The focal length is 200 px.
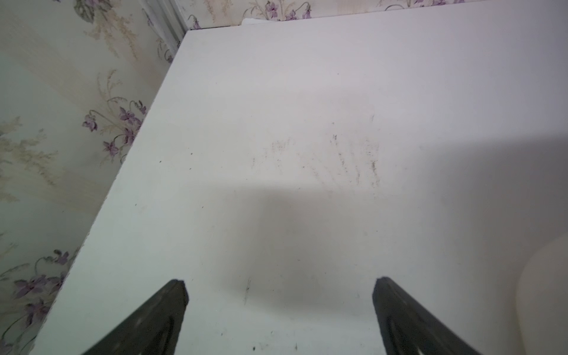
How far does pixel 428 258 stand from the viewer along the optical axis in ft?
0.51

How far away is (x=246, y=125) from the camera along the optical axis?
24.5 centimetres

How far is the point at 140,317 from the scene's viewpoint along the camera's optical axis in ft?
0.23

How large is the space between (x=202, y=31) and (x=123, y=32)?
4.70 inches

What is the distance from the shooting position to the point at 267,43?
1.026ft

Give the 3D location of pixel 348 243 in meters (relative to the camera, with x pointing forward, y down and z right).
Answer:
(0.170, 0.055, 0.057)

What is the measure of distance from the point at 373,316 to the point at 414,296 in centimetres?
3.4

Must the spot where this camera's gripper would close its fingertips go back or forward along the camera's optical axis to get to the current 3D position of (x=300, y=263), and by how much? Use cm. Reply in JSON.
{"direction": "forward", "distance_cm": 7.4}

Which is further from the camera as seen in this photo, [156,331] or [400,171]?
[400,171]

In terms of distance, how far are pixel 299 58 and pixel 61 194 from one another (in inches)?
13.72

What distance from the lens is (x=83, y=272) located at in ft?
0.65

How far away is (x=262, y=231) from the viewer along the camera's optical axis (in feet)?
0.61

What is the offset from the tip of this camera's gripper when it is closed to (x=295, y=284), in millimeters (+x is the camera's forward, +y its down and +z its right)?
(68, 33, 11)

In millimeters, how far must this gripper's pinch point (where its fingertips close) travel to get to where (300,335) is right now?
82

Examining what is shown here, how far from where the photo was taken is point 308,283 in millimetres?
162

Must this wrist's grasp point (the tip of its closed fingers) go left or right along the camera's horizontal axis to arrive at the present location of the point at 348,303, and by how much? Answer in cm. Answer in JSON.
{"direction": "right", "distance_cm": 5.0}

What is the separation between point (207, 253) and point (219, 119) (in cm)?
15.5

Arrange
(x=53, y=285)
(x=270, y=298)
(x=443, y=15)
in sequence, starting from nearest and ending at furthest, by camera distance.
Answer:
(x=270, y=298) → (x=53, y=285) → (x=443, y=15)

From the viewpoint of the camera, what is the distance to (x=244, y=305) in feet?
0.53

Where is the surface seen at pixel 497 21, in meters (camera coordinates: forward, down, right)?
(0.257, -0.187, 0.280)

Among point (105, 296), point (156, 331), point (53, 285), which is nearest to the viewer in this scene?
point (156, 331)

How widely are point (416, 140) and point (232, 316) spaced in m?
0.23

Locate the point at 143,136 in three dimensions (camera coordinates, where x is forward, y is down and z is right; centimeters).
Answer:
(26.6, -4.9, -18.5)

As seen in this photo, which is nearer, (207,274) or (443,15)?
(207,274)

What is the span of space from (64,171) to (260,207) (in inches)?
9.97

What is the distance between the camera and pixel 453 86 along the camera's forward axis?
0.730 feet
